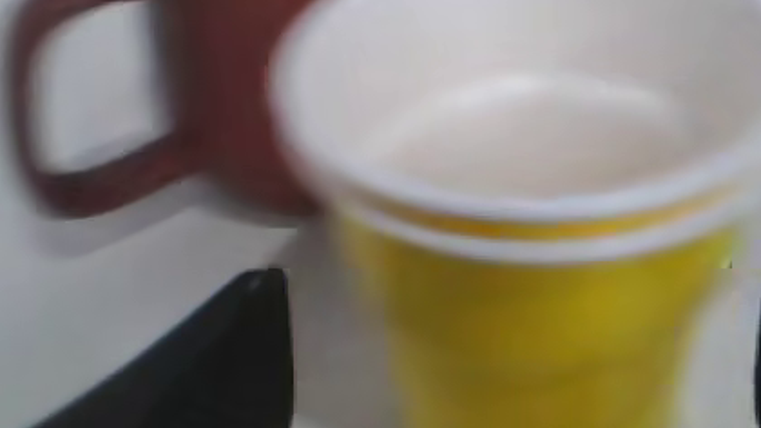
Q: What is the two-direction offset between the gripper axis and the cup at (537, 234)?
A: In the plane at right angles to the fingers, the tool must move to align with the cup at (537, 234) by 0.2cm right and 2.2cm up.
